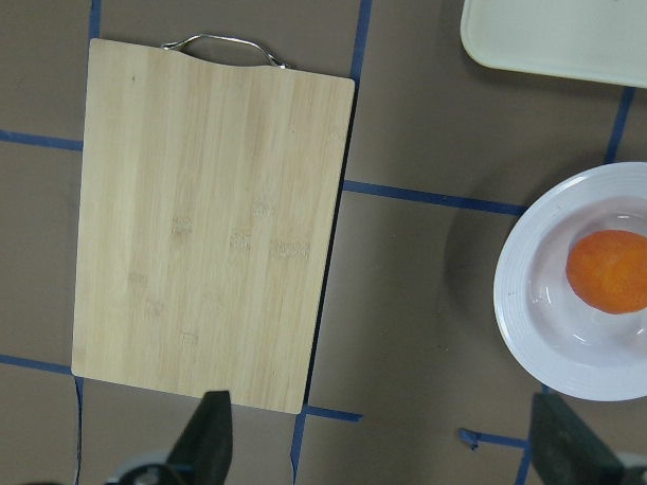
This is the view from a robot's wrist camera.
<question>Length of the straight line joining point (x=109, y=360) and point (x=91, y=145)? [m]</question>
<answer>0.219</answer>
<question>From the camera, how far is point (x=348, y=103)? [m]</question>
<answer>0.443</answer>
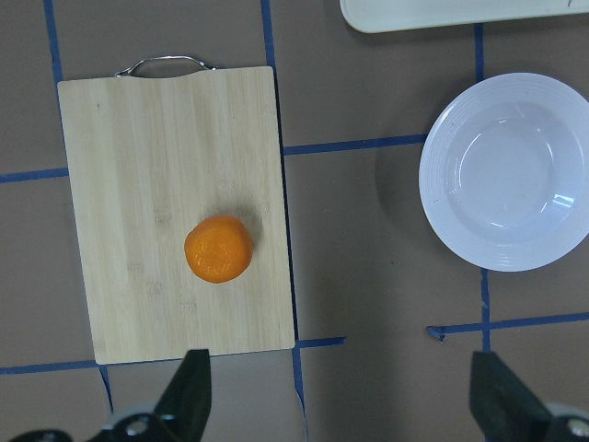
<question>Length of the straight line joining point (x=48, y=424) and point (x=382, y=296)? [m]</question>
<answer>0.454</answer>
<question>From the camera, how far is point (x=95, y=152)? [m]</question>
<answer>0.490</answer>
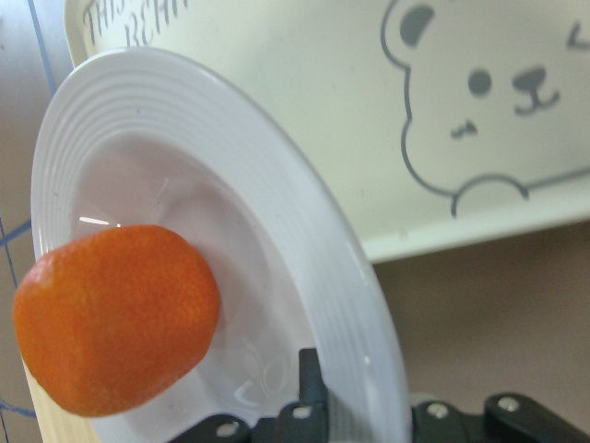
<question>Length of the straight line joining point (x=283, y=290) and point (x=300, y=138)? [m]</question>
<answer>0.098</answer>
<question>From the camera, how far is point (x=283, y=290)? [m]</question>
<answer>0.168</answer>
